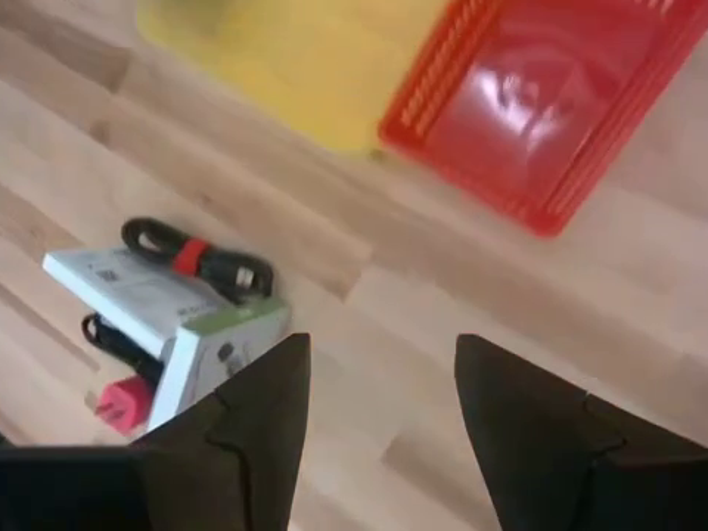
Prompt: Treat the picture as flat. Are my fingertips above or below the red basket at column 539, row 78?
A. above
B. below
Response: B. below

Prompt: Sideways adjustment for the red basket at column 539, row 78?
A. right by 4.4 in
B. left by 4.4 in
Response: A. right by 4.4 in

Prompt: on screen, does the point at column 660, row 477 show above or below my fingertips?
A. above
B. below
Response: B. below

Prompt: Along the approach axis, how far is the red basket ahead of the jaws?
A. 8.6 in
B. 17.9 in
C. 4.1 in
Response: A. 8.6 in

